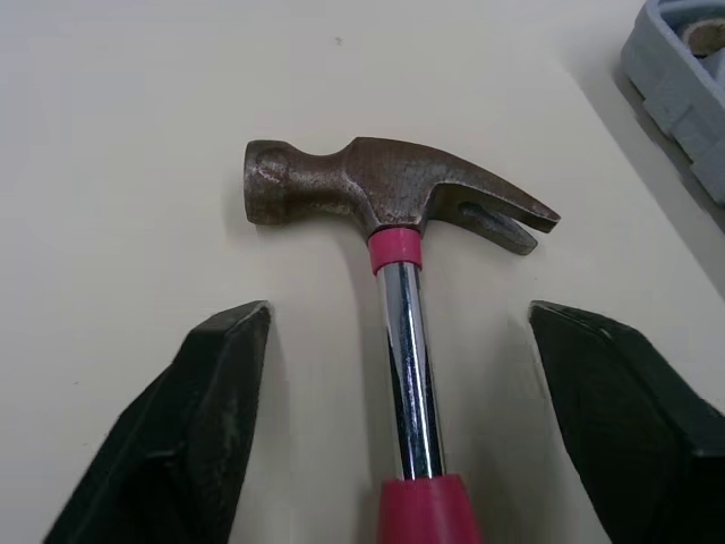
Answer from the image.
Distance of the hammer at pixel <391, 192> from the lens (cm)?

It's roughly 10.5 cm from the lens.

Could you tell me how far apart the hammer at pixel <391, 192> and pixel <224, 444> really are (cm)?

Best guess: 6.4 cm.

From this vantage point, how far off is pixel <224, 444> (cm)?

Around 7.0 cm.

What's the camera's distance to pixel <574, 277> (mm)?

The depth is 114 mm.

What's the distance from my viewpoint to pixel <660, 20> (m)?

I'd say 0.126 m.

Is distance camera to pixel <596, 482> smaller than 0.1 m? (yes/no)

yes

